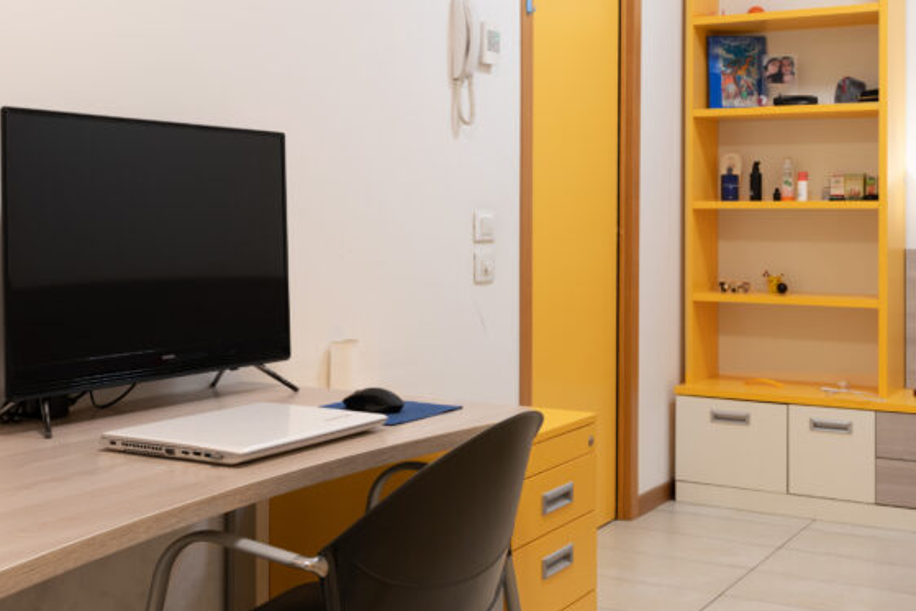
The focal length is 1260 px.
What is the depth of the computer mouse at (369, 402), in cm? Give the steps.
Endpoints: (341, 399), (404, 406)
Real span ≈ 11.1 cm
Span in the image = sqrt((404 - 341)^2 + (406 - 399)^2) = 63 px
Depth = focal length * real span / span in the image = 1260 * 11.1 / 63 = 222.0 cm
